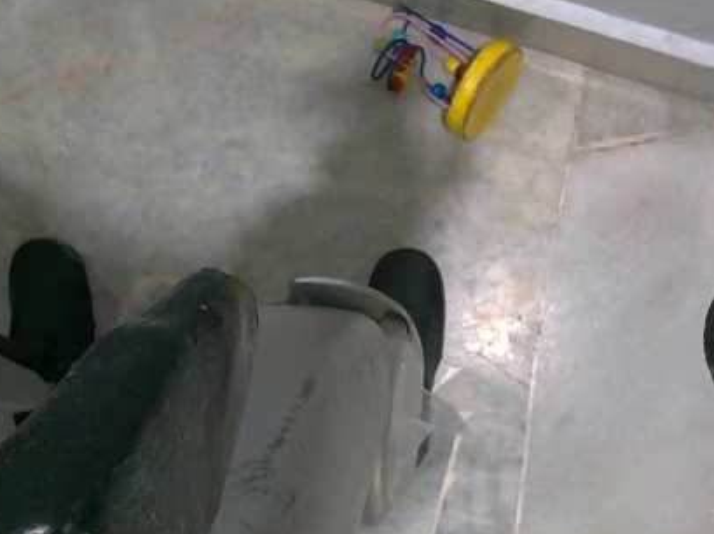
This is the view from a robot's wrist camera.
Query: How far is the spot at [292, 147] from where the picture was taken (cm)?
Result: I'd say 63.8 cm.
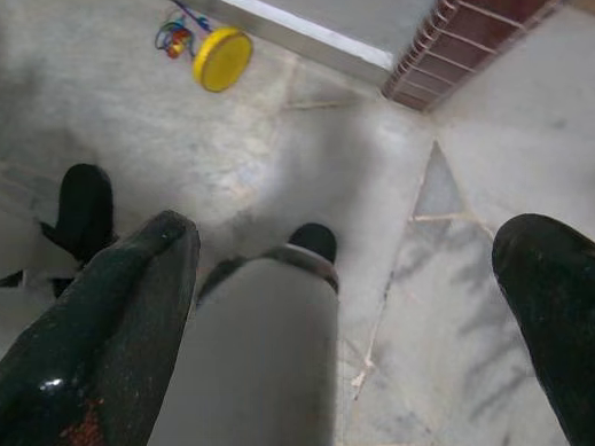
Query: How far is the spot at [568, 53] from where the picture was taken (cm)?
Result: I'd say 58.6 cm.
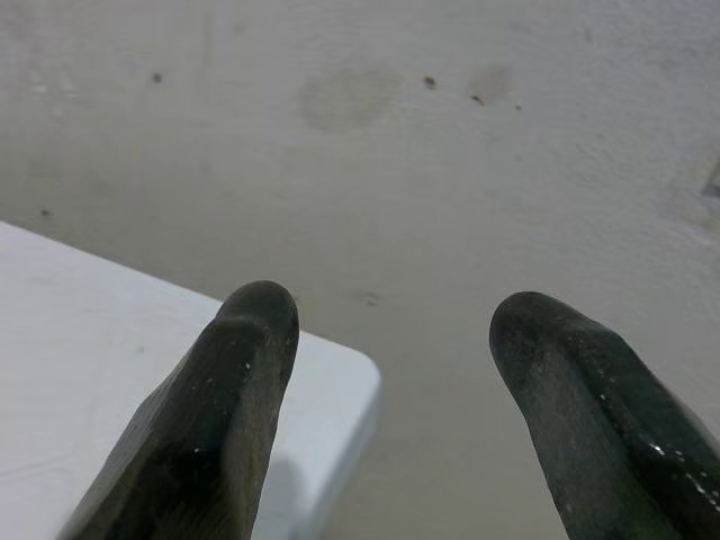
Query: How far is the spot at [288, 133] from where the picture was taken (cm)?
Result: I'd say 36.9 cm.
